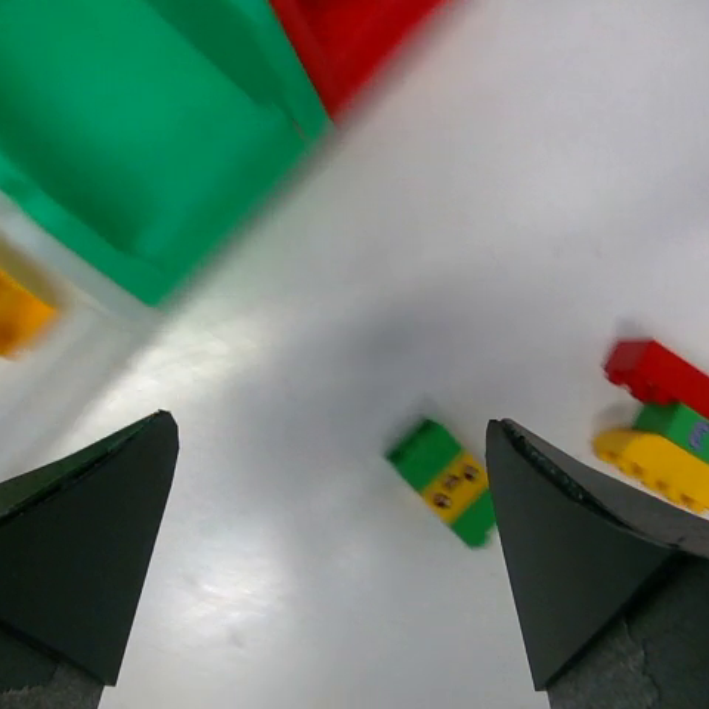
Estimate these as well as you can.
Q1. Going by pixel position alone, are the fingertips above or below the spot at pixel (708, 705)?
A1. Above

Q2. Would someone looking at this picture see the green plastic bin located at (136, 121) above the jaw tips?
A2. Yes

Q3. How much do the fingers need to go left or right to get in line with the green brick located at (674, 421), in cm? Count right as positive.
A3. 16.1

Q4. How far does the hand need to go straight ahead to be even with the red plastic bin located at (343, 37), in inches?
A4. 7.3

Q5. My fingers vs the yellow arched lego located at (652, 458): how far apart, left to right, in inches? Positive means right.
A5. 5.9

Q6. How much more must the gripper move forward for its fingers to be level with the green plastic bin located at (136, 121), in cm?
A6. 17.5

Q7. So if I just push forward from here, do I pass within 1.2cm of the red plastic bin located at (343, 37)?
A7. No

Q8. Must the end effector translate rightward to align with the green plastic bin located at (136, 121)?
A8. No

